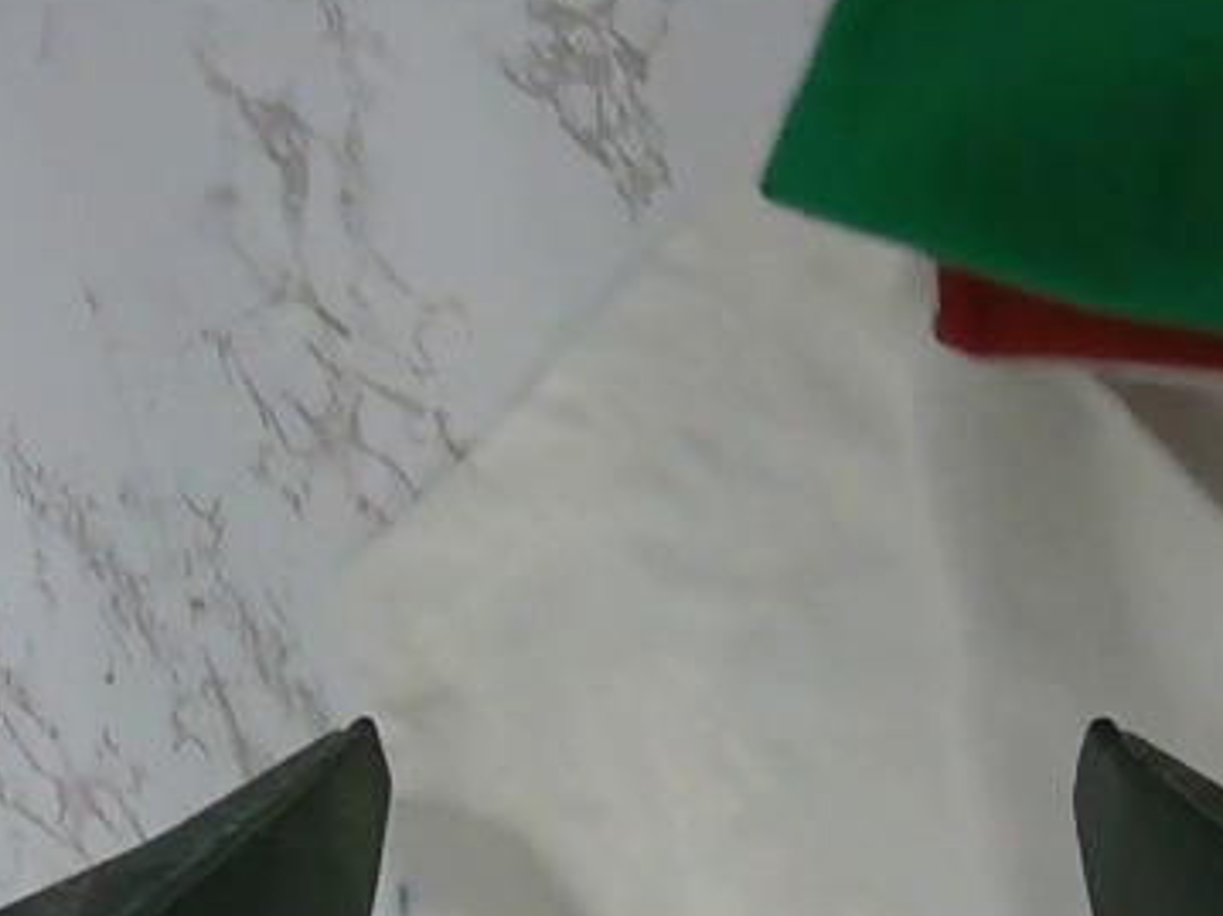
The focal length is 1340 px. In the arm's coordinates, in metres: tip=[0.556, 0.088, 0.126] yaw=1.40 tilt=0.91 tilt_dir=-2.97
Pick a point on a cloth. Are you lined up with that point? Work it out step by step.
Cloth: at (744, 652)
Going straight down, the gripper lands at: (966, 670)
Offset right in the picture: about -0.045 m
Offset up in the picture: about 0.002 m
Picture right, in the arm's axes = (cos(yaw), sin(yaw)) = (cos(1.40), sin(1.40)) = (0.170, 0.985)
Picture up, in the arm's axes = (-sin(yaw), cos(yaw)) = (-0.985, 0.170)
Move = offset right * picture right + offset up * picture up = -0.045 * (0.170, 0.985) + 0.002 * (-0.985, 0.170) = (-0.010, -0.044) m
New position = tip + move = (0.556, 0.088) + (-0.010, -0.044) = (0.546, 0.044) m
Distance to move = sqrt((-0.010)^2 + (-0.044)^2) = 0.045 m
Lined up (within 0.02 m)? 0.045 >= 0.02, so no
